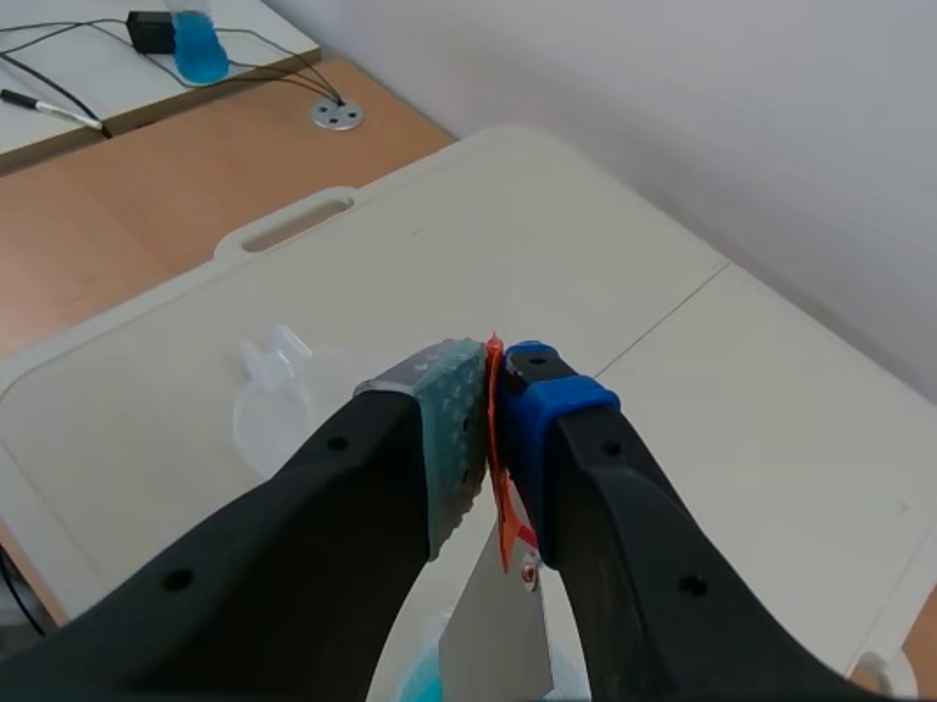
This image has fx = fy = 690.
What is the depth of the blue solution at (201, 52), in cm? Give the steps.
True size ≈ 9.3 cm
Endpoints: (200, 12), (203, 84)
Size in pixels = √((203 - 200)² + (84 - 12)²) = 72 px
Depth = focal length · true size / size in pixels = 690 · 9.3 / 72 = 89.1 cm
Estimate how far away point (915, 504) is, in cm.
50.9
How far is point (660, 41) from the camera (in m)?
0.703
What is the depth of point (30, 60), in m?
0.926
